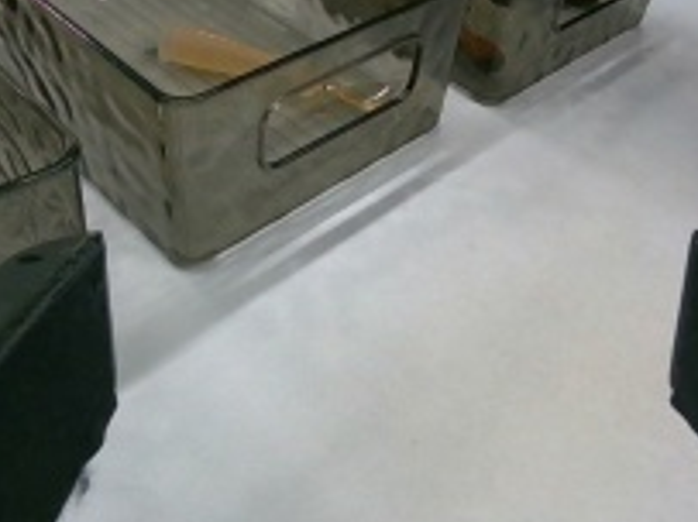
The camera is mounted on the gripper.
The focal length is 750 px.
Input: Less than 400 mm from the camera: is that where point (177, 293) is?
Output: yes
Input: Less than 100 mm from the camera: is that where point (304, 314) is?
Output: no
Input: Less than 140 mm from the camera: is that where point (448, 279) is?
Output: no
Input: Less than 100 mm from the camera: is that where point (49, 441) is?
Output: yes
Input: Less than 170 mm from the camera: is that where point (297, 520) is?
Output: no
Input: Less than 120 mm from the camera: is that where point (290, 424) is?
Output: no
